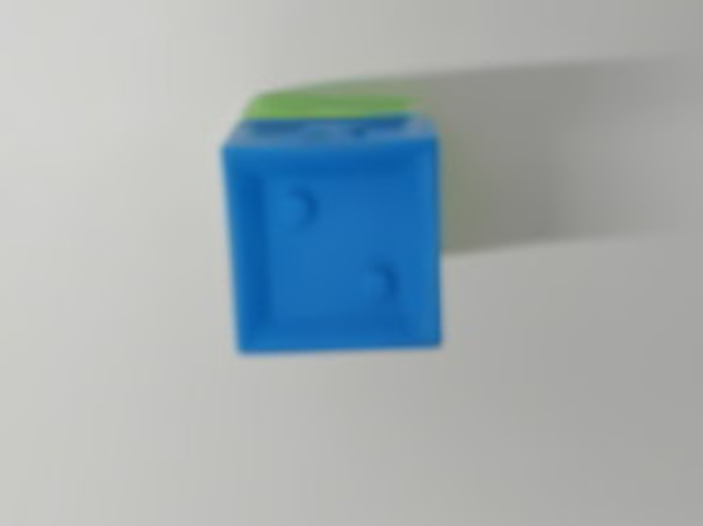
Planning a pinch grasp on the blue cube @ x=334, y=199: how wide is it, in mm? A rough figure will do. Roughly 52 mm.
